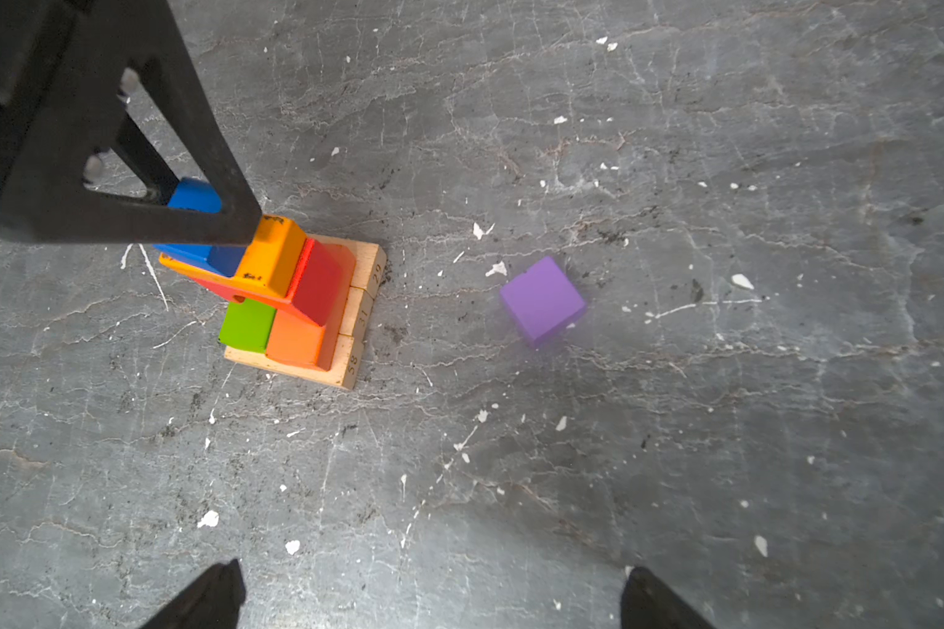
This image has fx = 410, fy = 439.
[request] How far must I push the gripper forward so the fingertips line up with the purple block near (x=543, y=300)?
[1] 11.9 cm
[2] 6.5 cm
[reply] 1
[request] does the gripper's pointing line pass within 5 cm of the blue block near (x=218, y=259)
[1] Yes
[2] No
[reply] 2
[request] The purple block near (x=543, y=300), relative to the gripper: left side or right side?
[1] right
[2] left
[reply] 1
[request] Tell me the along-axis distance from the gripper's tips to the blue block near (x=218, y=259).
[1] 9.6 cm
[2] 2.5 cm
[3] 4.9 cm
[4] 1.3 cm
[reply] 1
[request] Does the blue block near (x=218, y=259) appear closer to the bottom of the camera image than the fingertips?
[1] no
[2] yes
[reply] 1
